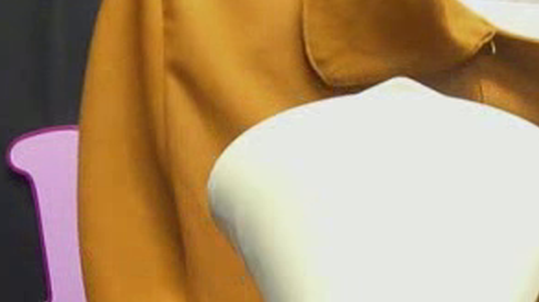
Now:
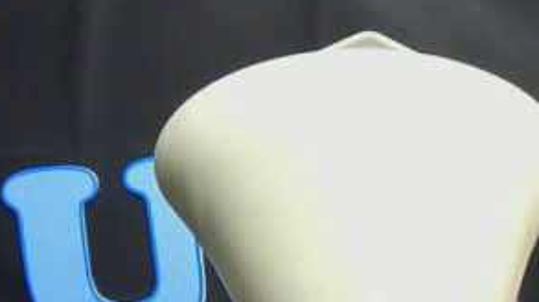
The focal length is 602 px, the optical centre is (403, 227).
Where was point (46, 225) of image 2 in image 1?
out of view
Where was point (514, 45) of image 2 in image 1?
out of view
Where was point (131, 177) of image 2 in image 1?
out of view
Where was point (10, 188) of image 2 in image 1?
out of view
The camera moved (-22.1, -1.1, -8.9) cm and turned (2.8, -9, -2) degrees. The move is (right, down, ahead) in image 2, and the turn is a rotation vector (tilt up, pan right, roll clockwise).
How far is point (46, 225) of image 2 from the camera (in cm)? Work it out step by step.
Match in image 1: out of view, so can't triangulate
Depth ≈ 75.6 cm
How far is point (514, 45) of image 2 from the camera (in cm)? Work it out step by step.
Match in image 1: out of view, so can't triangulate
Depth ≈ 87.5 cm
